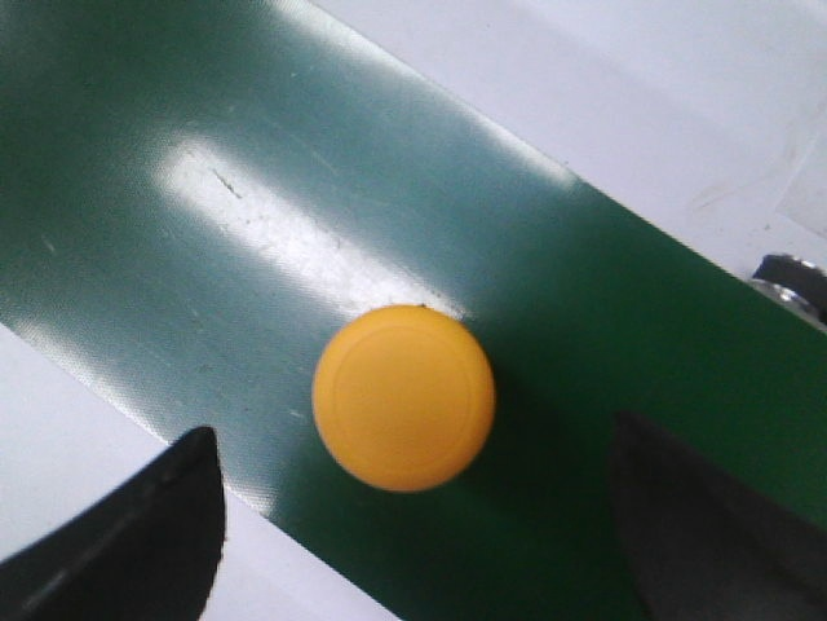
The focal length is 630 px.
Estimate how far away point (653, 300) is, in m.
0.20
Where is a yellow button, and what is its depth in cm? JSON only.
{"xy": [403, 382], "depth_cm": 14.4}
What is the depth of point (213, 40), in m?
0.22
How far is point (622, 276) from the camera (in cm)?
20.6
